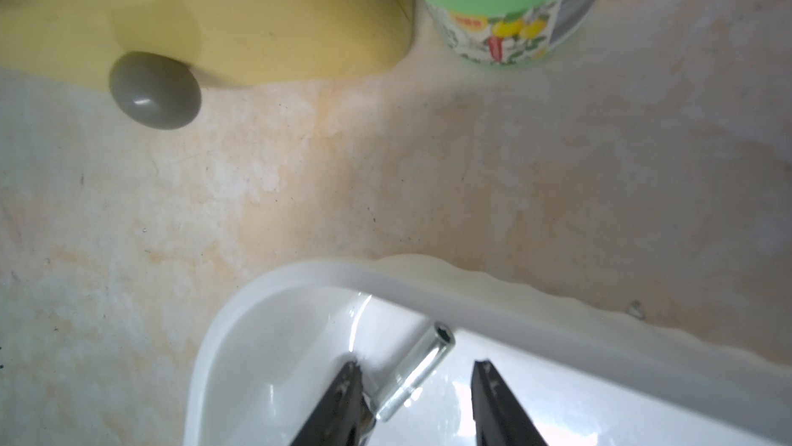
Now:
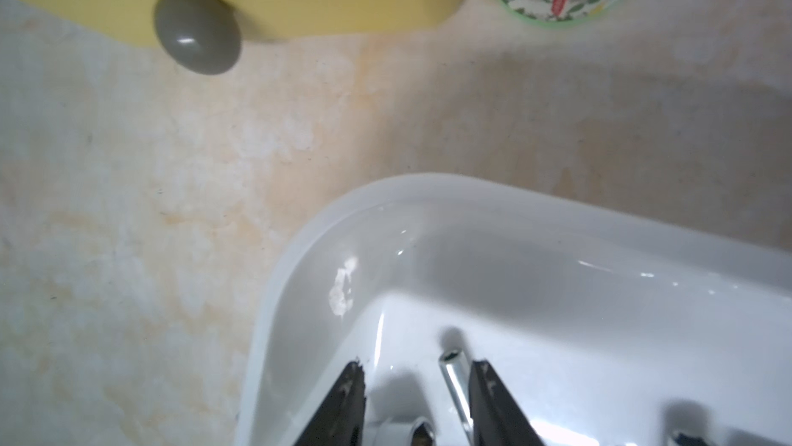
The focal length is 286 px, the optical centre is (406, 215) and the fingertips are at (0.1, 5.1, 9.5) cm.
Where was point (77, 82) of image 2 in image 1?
[70, 126]
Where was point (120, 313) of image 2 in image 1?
[113, 345]
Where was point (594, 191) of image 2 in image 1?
[548, 234]
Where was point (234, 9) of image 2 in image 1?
[190, 66]
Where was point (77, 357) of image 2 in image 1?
[78, 386]
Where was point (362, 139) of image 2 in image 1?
[325, 180]
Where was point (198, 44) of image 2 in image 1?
[154, 103]
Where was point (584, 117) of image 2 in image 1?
[536, 159]
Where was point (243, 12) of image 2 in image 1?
[200, 68]
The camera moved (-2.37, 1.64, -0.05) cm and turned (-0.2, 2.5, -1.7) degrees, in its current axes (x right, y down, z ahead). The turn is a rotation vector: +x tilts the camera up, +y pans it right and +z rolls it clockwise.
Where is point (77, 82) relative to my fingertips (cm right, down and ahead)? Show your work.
In image 1: (70, 126)
Lens distortion: small
With the camera's turn undone = (70, 126) rotated by (0.2, -2.5, 1.7) degrees = (41, 109)
Disparity in x = 41 − 77 = -36 px
Pixels from centre = 41 − 406 = -365 px
Depth = (focal length × move right − pixels from centre × move ahead) ÷ disparity = (286 × (-2.37) − (-365) × (-0.05)) ÷ (-36) = (-677.82 − 18.25) ÷ (-36) = -696.07 ÷ (-36) = 19.3 cm
Right of the camera ≈ -22.4 cm
Down from the camera ≈ -8.4 cm
Offset = (right, down, depth) − fingertips = (-22.4, -8.4, 19.3) − (0.1, 5.1, 9.5) = (-22.5, -13.5, 9.8) cm
Between the fingers? no
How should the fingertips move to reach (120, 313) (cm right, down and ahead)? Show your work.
In image 1: (113, 345)
Lens distortion: small
With the camera's turn undone = (113, 345) rotated by (0.2, -2.5, 1.7) degrees = (83, 341)
Disparity in x = 83 − 120 = -37 px
Pixels from centre = 83 − 406 = -323 px
Depth = (focal length × move right − pixels from centre × move ahead) ÷ disparity = (286 × (-2.37) − (-323) × (-0.05)) ÷ (-37) = (-677.82 − 16.15) ÷ (-37) = -693.97 ÷ (-37) = 18.8 cm
Right of the camera ≈ -19.0 cm
Down from the camera ≈ 6.1 cm
Offset = (right, down, depth) − fingertips = (-19.0, 6.1, 18.8) − (0.1, 5.1, 9.5) = (-19.1, 1.0, 9.3) cm
Between the fingers? no
